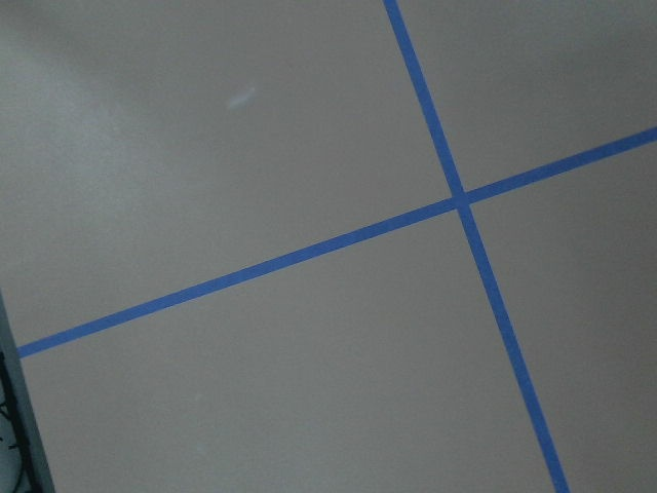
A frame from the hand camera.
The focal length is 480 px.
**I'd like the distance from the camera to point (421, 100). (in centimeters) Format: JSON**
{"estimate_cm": 38.4}

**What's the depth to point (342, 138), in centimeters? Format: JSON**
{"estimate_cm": 39.1}

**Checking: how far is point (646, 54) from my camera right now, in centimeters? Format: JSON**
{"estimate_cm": 36.6}

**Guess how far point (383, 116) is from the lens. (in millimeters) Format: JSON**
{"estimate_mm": 387}

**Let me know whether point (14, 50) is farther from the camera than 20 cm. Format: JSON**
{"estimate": true}

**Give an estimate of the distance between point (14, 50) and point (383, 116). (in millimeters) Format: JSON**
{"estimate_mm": 335}

